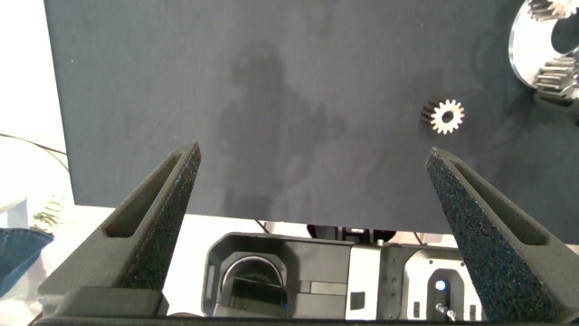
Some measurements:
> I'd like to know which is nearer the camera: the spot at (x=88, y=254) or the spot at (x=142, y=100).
The spot at (x=88, y=254).
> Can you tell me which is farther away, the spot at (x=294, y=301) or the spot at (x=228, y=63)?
The spot at (x=294, y=301).
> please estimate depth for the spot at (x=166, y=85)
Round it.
0.35 metres.
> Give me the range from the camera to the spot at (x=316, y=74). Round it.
0.35 metres.
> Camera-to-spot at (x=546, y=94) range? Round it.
0.36 metres.
